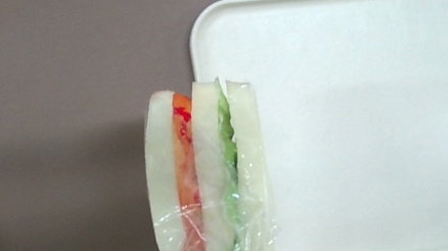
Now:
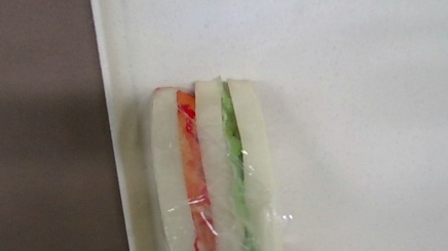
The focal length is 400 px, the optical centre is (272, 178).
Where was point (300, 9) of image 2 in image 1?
[305, 48]
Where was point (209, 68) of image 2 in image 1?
[255, 86]
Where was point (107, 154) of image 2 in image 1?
hidden
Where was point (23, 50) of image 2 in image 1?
[152, 84]
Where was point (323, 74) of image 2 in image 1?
[321, 84]
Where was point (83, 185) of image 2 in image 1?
hidden
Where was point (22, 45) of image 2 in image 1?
[151, 82]
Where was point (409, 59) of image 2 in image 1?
[372, 71]
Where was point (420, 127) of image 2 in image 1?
[383, 111]
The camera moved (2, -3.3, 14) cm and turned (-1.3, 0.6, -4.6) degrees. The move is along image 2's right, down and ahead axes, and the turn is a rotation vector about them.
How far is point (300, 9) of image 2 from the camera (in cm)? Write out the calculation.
Same point in image 1: (305, 48)
Lens distortion: small
With the camera's turn undone = (305, 48) rotated by (1.3, -0.6, 4.6) degrees = (312, 41)
Shift in y = 41 - 9 = 32 px
Pixels from centre = 41 - 178 = -137 px
Depth = (focal length · move down - pixels from centre · move ahead) / shift = (400 · (-3.3) - (-137) · 14) / 32 = (-1320 - (-1918)) / 32 = 598 / 32 = 18.7 cm
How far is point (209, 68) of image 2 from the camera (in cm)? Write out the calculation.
Same point in image 1: (255, 86)
Lens distortion: small
With the camera's turn undone = (255, 86) rotated by (1.3, -0.6, 4.6) degrees = (259, 75)
Shift in x = 259 - 209 = 50 px
Pixels from centre = 259 - 272 = -13 px
Depth = (focal length · move right - pixels from centre · move ahead) / shift = (400 · 2 - (-13) · 14) / 50 = (800 - (-182)) / 50 = 982 / 50 = 19.6 cm
